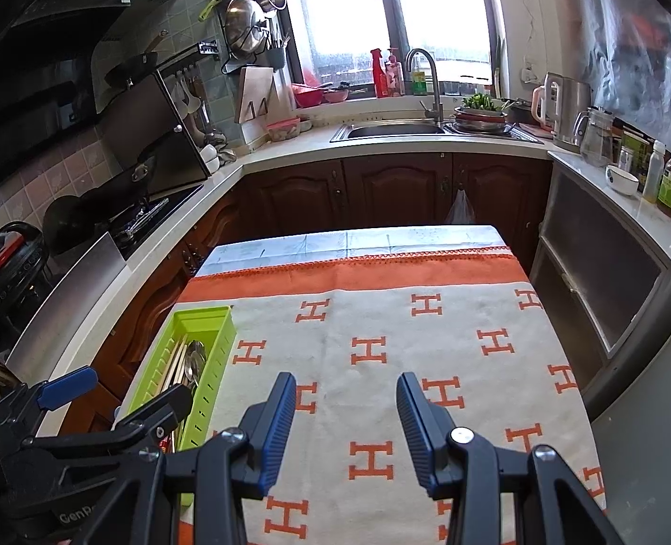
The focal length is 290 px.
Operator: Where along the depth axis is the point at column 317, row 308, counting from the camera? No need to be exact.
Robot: Around 45 cm.
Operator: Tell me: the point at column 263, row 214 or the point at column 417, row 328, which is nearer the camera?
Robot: The point at column 417, row 328 is in front.
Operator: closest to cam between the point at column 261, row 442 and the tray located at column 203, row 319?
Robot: the point at column 261, row 442
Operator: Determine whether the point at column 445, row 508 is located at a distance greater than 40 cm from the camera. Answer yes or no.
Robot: no
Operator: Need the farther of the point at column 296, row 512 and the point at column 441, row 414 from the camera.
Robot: The farther one is the point at column 296, row 512.
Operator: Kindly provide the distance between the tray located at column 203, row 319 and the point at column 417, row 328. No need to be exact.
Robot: Straight line: 33 cm.
